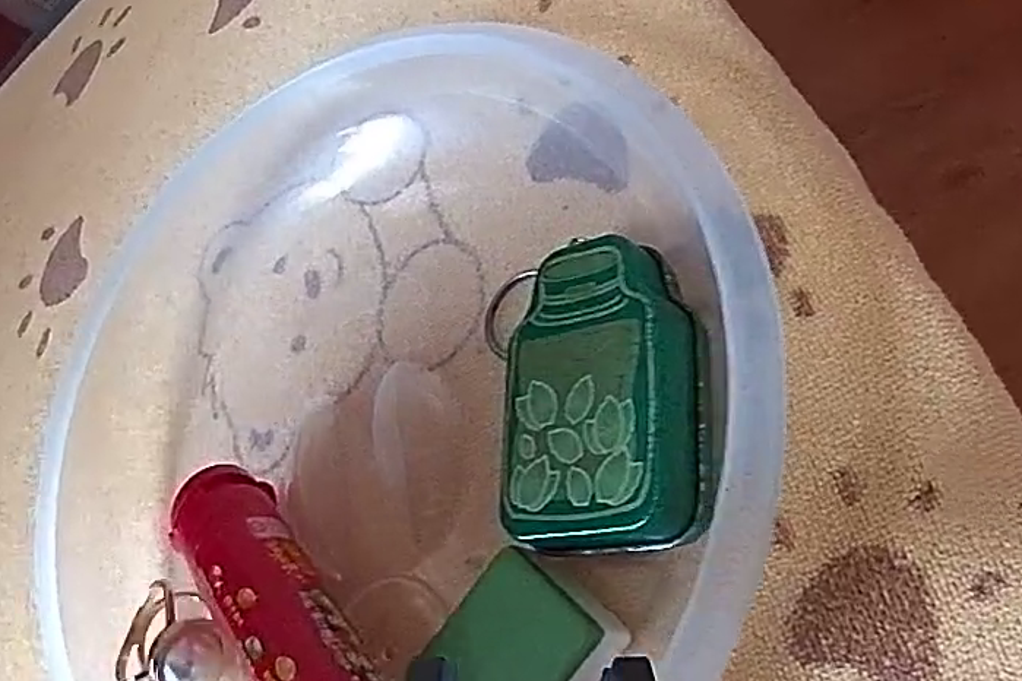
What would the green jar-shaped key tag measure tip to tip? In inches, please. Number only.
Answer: 2.6
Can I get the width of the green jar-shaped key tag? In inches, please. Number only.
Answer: 1.6
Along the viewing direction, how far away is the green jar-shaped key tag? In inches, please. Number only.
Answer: 7.1
